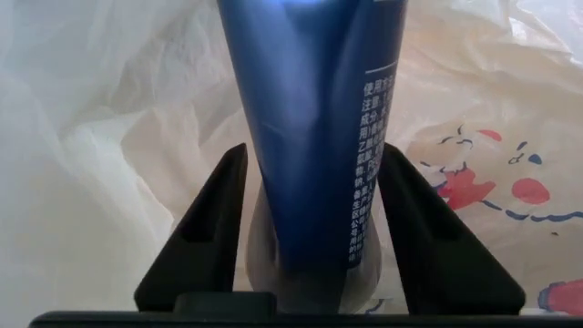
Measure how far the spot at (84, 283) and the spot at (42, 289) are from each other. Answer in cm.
Estimated: 2.3 centimeters.
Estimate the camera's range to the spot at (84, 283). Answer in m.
About 0.176 meters.
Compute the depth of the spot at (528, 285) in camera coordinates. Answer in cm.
Its depth is about 14.7 centimeters.
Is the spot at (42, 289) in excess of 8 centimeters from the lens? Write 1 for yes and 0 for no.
1
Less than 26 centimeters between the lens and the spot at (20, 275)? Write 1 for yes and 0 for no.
1
